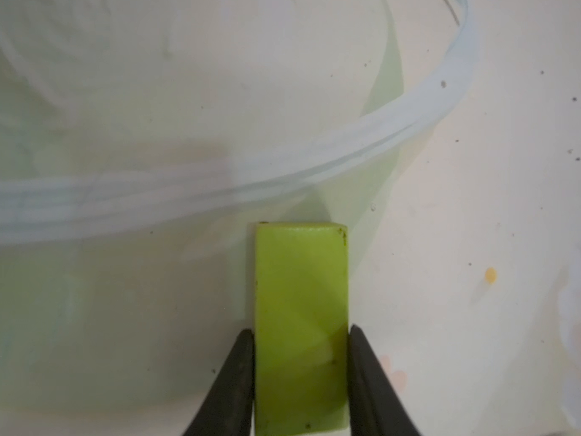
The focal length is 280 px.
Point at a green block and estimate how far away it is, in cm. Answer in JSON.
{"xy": [302, 252], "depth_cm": 8.6}
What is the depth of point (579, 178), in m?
0.137
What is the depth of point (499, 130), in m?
0.127
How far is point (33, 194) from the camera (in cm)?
8.7
